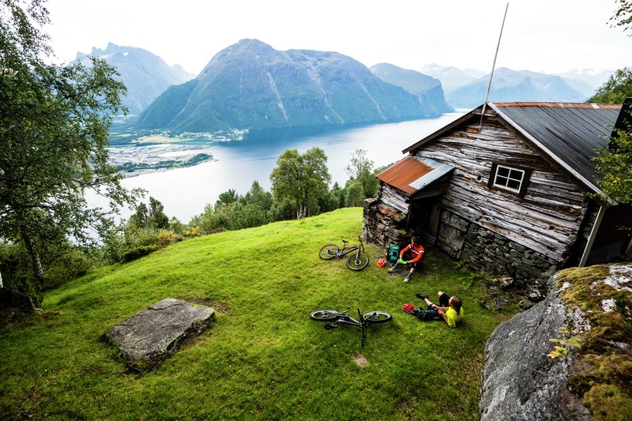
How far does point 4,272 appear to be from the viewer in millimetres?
13602

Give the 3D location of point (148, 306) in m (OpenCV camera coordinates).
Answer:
(-7.41, 4.28, 11.59)

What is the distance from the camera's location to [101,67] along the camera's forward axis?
41.8 ft

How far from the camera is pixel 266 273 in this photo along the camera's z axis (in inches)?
604

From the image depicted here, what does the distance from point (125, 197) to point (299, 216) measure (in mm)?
36130

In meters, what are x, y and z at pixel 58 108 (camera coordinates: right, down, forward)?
(-10.62, -4.21, 10.78)

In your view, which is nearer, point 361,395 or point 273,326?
point 361,395

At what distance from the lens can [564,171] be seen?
33.2ft

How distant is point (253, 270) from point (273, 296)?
339cm

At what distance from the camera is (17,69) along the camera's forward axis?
956cm

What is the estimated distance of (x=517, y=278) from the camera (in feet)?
40.2

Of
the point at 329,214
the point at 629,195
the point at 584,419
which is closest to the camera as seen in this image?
the point at 584,419

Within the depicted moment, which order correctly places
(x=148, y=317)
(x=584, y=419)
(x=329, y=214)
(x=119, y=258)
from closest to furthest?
(x=584, y=419) → (x=148, y=317) → (x=119, y=258) → (x=329, y=214)

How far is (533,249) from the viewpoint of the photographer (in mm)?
11539

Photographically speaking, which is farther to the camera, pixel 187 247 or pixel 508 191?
pixel 187 247

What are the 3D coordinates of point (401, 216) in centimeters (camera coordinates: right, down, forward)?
(506, 37, 1543)

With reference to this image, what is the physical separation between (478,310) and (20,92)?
63.6 feet

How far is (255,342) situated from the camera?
9.80m

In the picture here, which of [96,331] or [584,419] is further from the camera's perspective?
[96,331]

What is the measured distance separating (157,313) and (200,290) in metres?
3.17

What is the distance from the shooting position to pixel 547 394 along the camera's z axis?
4680 millimetres

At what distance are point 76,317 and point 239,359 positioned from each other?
8.32 m

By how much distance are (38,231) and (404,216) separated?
678 inches
